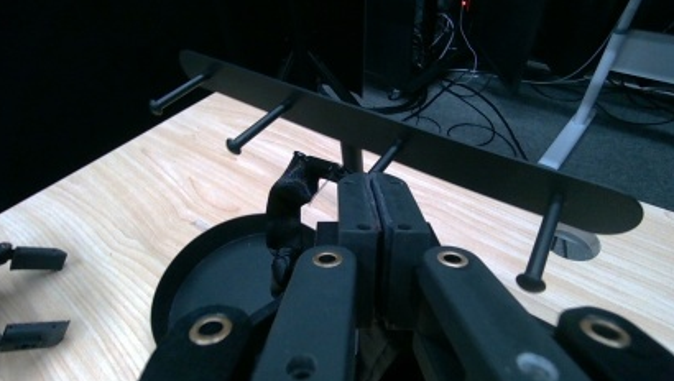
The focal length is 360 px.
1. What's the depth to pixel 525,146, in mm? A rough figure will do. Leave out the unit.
1374
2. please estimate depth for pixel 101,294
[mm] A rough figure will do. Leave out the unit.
335
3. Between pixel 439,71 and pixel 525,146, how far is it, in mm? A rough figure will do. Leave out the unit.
541
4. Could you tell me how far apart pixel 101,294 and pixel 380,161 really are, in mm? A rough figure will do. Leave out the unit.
322
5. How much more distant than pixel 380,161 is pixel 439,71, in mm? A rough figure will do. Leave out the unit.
1505
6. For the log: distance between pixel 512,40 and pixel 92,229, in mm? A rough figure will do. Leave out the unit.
1475
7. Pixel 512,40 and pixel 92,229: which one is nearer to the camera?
pixel 92,229
